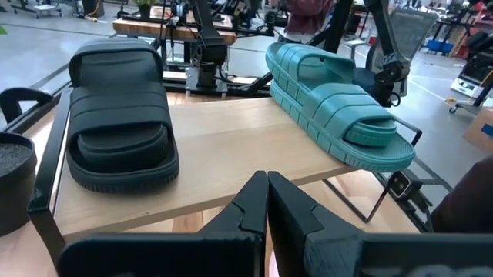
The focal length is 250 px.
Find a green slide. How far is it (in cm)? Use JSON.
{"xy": [333, 108], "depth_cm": 29.8}
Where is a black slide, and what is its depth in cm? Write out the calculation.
Position in the image: (122, 151)
Opposite edges: (69, 115), (169, 115)
Span in pixels = 169 - 69 = 100 px
Physical span ~ 8.8 cm
Distance from the camera = focal length * physical span / span in pixels = 250 * 8.8 / 100 = 22.0 cm
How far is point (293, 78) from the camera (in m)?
0.352
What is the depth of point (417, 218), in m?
0.448
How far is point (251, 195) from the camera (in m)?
0.080
